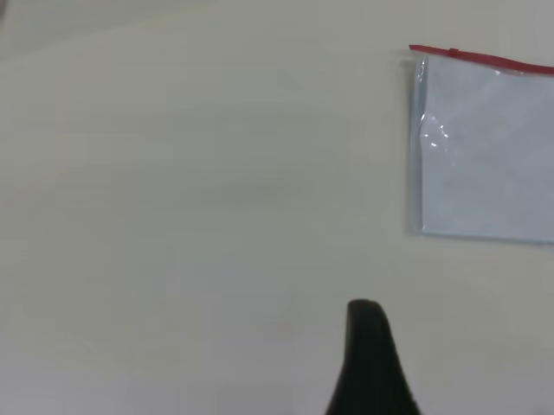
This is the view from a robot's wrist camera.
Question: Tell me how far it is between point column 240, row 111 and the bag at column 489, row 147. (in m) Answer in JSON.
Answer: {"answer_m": 0.284}

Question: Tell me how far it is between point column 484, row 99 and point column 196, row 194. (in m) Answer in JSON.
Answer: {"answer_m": 0.349}

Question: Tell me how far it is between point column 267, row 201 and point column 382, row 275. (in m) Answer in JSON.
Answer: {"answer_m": 0.144}

